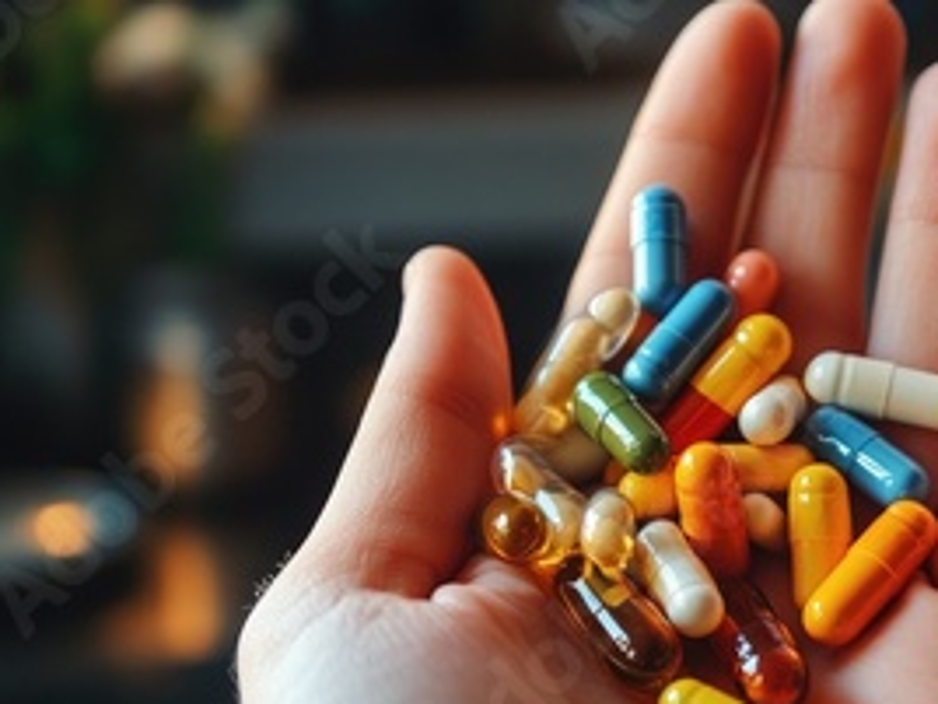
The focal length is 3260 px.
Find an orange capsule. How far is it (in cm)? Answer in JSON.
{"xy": [873, 572], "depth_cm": 38.3}
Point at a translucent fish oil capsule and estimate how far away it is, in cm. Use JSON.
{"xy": [621, 625], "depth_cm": 38.7}
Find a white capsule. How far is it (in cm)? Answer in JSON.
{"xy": [883, 390], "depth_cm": 41.0}
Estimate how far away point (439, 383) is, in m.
0.388
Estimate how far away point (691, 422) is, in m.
0.421
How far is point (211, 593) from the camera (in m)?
0.557
